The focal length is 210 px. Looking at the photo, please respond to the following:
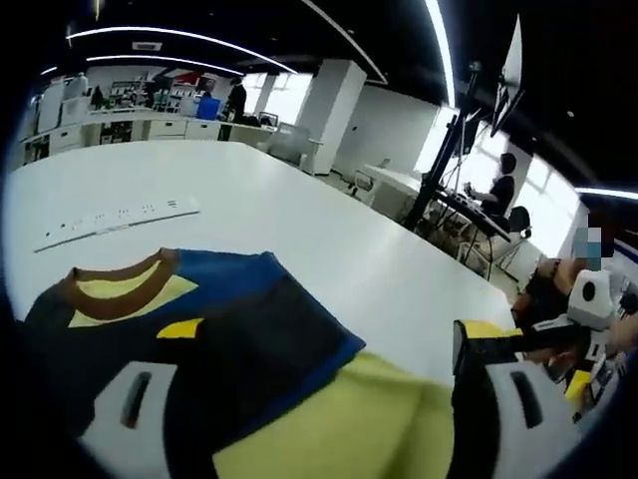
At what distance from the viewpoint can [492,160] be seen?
3328 mm

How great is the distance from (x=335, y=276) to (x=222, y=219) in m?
0.18

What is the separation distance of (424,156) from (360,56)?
2.51m

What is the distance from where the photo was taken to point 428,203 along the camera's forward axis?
0.75 meters

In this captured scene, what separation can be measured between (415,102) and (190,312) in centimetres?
518.8

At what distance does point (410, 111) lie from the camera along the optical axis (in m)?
3.90

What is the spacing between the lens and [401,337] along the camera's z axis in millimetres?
202

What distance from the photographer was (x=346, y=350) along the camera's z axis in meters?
0.15

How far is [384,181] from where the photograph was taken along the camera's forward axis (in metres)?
1.93

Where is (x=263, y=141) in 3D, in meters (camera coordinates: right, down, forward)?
(-0.863, -1.223, 2.482)

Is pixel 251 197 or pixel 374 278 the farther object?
pixel 251 197

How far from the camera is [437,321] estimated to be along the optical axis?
245 millimetres

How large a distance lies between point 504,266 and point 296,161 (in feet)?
15.28

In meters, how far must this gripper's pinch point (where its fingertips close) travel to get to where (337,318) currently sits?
0.09

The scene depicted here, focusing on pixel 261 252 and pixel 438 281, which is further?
pixel 438 281

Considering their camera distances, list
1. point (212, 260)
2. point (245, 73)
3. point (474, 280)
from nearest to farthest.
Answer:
1. point (212, 260)
2. point (474, 280)
3. point (245, 73)

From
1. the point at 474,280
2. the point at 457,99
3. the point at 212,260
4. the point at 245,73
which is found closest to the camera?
the point at 212,260

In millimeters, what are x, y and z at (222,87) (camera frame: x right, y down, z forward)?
(-3192, -4399, 4549)

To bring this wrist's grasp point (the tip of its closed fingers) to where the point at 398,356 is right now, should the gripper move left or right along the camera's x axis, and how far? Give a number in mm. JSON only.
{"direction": "right", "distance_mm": 72}

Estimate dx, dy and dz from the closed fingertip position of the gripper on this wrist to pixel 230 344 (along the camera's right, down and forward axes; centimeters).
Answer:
(-7.1, 3.1, 0.4)

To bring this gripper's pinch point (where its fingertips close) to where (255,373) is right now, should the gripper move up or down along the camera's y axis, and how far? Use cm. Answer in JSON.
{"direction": "down", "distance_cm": 4.6}

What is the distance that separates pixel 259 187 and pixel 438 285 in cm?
41.7

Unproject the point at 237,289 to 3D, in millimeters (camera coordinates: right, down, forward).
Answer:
(-85, 51, 178)

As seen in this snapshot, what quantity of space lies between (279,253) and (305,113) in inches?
171.89

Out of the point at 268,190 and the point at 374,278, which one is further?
the point at 268,190

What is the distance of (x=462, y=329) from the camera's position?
0.08 metres

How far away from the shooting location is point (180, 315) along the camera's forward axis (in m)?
0.13
